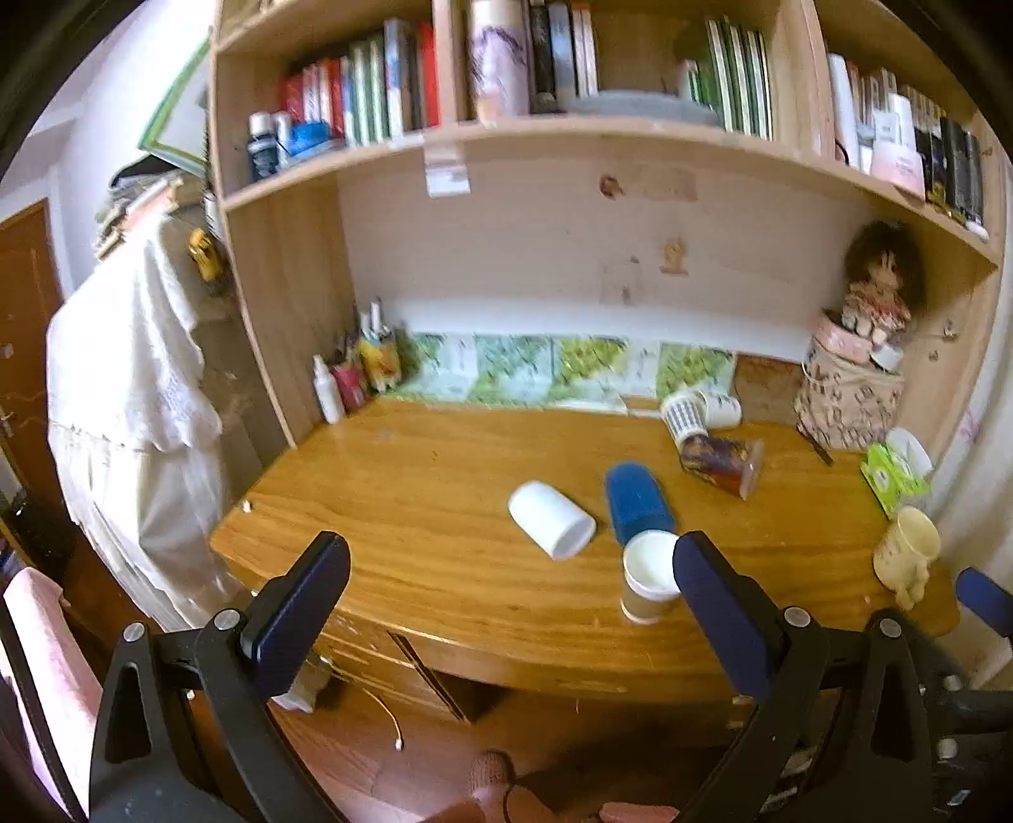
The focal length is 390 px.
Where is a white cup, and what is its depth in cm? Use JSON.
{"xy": [550, 520], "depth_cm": 43.1}
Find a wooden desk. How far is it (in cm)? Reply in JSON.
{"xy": [411, 494], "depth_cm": 55.2}
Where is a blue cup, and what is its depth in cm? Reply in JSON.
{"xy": [635, 501], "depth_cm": 43.7}
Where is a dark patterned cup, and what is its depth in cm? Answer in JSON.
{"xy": [720, 464], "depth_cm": 47.7}
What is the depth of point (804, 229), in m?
0.484
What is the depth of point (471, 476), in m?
0.579
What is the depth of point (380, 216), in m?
0.680
